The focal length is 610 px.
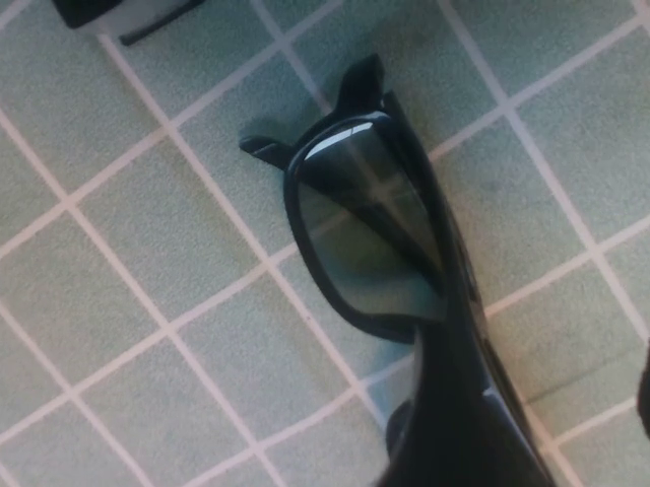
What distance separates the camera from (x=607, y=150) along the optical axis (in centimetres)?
17.5

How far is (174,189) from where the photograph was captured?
0.608 ft

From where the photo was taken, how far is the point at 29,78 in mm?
179

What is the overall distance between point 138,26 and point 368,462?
15.0cm

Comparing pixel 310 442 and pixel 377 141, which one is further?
pixel 310 442

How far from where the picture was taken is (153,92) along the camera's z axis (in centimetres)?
17.9

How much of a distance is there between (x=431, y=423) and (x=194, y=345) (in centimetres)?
13.3

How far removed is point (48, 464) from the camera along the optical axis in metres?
0.214

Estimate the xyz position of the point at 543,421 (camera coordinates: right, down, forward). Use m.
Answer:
(0.070, 0.052, 0.197)

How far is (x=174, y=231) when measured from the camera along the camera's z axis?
189 millimetres

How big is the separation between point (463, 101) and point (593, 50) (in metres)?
0.037

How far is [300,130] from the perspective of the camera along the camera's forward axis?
0.587 feet

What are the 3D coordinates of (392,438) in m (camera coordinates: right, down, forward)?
(0.022, 0.057, 0.194)

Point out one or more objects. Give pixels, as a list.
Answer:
- case [101, 13]

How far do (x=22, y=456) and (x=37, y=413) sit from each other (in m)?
0.018

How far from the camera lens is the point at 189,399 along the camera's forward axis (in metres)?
0.203

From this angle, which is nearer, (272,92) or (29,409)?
(272,92)
